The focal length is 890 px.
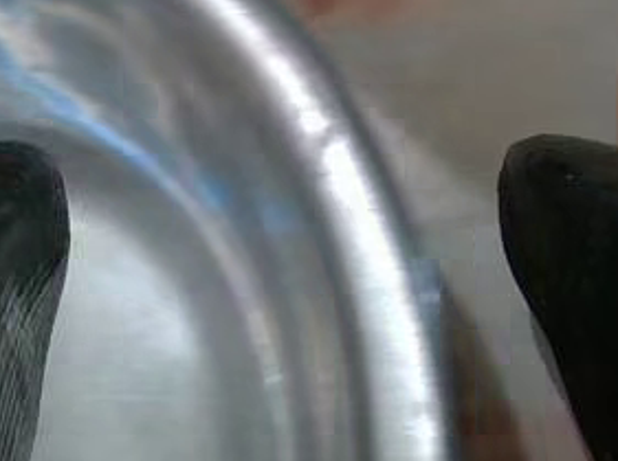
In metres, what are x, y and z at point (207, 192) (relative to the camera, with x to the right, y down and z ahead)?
(-0.015, -0.006, 0.126)

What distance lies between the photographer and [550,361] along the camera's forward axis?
116 millimetres

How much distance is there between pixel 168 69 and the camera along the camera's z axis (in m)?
0.12

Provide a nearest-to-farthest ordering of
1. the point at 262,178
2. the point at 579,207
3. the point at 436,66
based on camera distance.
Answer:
the point at 579,207, the point at 262,178, the point at 436,66

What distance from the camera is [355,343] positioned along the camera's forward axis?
88mm

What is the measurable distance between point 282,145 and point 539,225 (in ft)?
0.09

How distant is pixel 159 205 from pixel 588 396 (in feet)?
0.23

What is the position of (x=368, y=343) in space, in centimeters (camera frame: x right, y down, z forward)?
(0.5, 1.0, 8.7)

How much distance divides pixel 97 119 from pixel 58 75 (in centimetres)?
1.0

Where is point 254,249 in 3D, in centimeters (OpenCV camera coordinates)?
(-0.8, 0.2, 12.0)

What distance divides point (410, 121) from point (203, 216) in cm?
3.5

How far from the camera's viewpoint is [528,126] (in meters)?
0.13

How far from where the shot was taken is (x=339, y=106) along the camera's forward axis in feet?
0.33

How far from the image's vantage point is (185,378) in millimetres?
128

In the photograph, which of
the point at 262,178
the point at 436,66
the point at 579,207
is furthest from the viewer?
the point at 436,66

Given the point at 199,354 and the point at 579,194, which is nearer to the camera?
the point at 579,194

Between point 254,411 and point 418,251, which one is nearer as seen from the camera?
point 418,251

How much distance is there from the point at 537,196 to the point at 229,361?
50 mm

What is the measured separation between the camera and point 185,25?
110 mm

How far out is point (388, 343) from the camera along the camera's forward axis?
3.39 inches

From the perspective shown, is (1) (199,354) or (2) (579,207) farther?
(1) (199,354)

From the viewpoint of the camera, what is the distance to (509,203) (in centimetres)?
10.2

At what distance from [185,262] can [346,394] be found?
4.2cm
